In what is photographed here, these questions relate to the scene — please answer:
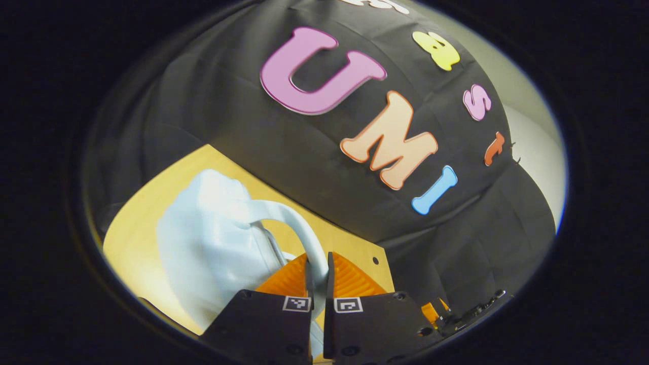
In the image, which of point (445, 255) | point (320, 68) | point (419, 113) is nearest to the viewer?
point (320, 68)

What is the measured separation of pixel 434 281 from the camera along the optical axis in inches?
24.47

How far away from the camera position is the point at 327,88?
395 millimetres

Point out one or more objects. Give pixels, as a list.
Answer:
- suitcase handle (299, 228)

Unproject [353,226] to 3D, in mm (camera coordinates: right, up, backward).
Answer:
(146, -234, -784)

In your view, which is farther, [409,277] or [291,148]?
[409,277]

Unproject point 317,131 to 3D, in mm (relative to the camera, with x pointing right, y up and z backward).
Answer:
(-22, 195, -490)

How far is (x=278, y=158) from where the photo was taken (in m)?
0.562

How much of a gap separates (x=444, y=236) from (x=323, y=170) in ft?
2.513

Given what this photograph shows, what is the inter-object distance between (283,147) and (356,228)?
0.568 metres

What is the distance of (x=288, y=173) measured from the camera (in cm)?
60.0

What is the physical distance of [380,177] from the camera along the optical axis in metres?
0.592

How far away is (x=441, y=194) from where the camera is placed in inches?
25.26

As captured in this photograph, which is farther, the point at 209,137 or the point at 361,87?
the point at 209,137

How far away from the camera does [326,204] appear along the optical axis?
2.262 feet

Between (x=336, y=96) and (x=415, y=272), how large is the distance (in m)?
1.047

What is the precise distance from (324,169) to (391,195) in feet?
1.038

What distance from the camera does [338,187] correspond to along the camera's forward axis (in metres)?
0.630
